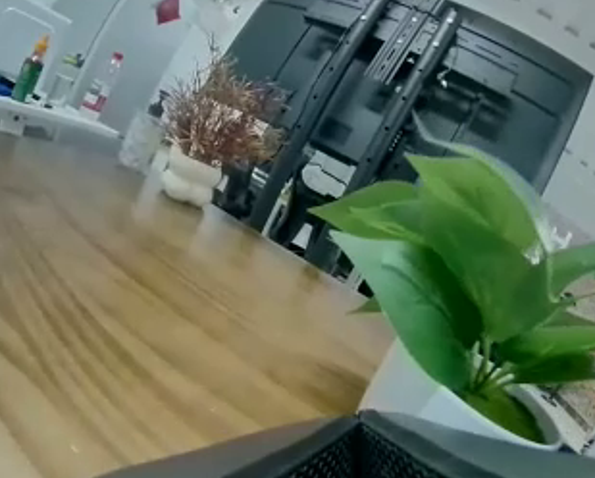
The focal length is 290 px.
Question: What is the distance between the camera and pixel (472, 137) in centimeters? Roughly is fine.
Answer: Close to 72 cm.

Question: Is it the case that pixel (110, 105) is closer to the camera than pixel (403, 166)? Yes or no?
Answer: No.

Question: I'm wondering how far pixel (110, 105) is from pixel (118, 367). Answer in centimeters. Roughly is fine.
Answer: Best guess: 167 cm.

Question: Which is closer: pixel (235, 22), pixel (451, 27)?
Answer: Looks like pixel (451, 27).

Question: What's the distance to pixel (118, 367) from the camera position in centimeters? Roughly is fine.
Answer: 14 cm, roughly.

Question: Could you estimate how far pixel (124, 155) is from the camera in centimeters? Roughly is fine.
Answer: 57 cm.

